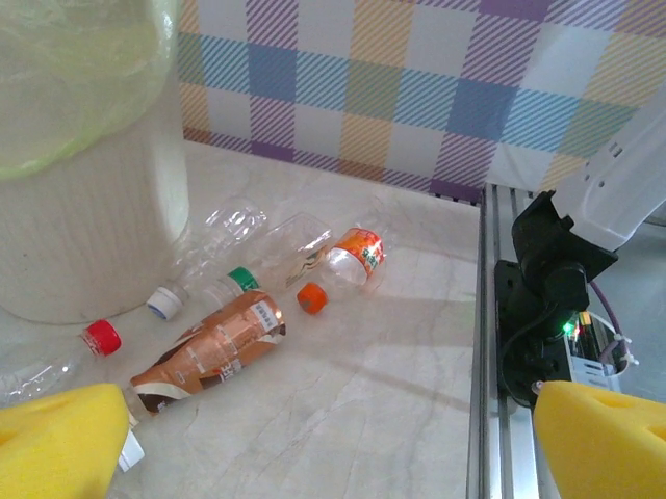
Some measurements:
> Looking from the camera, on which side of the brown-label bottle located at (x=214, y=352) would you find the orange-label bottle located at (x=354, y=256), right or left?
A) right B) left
A
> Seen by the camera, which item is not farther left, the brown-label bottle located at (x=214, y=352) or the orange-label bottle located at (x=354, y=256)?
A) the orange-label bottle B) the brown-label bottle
A
